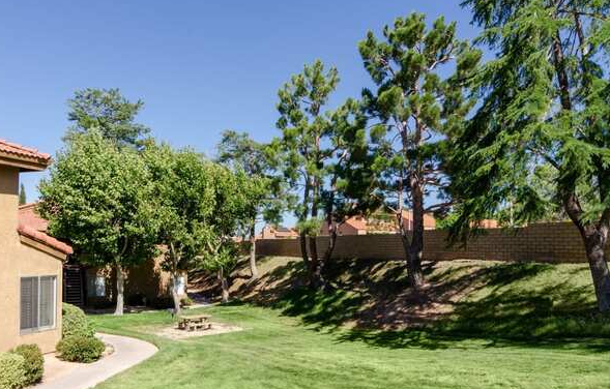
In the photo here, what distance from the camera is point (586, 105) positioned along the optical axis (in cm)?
1500

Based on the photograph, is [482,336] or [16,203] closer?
[16,203]

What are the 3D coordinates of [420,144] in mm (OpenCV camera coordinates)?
(6049, -2617, 23786)

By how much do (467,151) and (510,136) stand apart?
7.54 ft

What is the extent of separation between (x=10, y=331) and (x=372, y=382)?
9733 millimetres

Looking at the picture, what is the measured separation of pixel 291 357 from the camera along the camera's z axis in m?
14.2

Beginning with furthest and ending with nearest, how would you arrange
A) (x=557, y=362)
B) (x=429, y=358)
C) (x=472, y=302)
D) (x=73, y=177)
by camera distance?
(x=73, y=177)
(x=472, y=302)
(x=429, y=358)
(x=557, y=362)

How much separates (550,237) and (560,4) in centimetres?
1030

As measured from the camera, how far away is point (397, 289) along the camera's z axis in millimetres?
26305

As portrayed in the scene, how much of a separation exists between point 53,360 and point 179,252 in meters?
13.6

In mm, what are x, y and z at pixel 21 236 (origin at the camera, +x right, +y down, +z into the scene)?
(-8104, 1199, 12642)

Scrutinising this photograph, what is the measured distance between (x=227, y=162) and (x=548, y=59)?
1701 inches

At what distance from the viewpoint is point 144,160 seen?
89.2ft

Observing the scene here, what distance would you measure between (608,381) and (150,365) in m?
11.1

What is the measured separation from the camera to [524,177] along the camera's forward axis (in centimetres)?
1450

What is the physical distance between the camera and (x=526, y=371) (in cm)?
1079

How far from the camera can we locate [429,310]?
21.9 m

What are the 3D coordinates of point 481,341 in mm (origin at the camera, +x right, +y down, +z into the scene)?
(6483, 5446, 16706)

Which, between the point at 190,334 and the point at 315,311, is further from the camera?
the point at 315,311

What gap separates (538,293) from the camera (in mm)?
19085

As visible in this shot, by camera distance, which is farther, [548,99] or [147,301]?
[147,301]

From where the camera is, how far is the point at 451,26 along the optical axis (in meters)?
23.8

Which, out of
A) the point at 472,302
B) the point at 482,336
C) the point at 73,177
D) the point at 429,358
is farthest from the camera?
the point at 73,177
